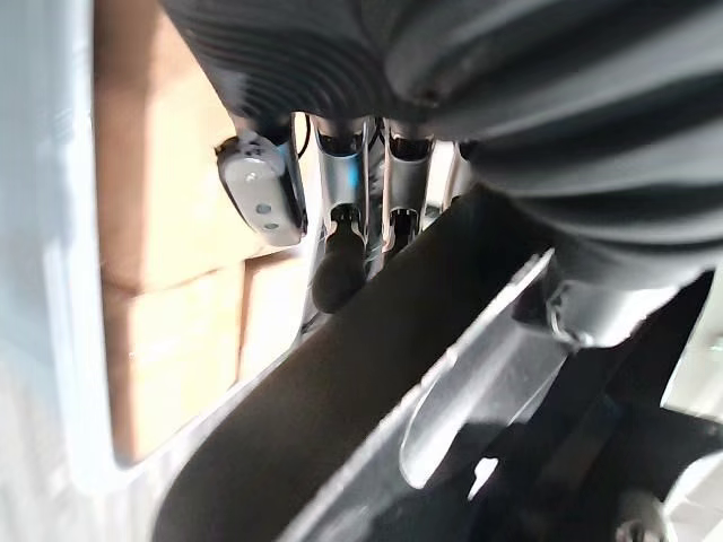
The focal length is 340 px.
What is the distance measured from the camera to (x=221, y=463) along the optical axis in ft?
0.217

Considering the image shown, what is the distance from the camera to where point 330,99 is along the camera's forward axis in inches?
3.00

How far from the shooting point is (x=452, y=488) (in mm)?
108

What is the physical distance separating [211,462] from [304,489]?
20mm

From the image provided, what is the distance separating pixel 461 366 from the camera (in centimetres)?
8.3

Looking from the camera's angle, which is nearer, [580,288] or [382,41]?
[382,41]

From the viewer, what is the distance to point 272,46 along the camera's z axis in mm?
63

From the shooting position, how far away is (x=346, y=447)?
0.066 m

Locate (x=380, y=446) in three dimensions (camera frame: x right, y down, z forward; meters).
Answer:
(0.001, 0.033, 0.069)

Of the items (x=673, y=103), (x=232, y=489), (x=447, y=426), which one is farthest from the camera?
(x=447, y=426)

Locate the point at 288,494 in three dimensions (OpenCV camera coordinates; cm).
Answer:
(-1.5, 3.9, 6.2)

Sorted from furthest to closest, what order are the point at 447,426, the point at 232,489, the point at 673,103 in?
the point at 447,426 > the point at 232,489 > the point at 673,103

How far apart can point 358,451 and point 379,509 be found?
2.7 cm

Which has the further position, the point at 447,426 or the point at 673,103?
the point at 447,426

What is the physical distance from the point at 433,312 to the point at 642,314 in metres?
0.050

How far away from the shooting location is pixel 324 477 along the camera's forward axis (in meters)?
0.063

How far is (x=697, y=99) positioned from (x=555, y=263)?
0.150ft

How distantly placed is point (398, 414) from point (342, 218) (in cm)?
8.4

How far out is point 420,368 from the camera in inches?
2.96

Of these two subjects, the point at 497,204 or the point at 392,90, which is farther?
the point at 497,204

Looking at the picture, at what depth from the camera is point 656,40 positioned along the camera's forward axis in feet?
0.125

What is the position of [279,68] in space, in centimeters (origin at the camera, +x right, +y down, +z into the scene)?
(-1.9, -4.3, 6.8)
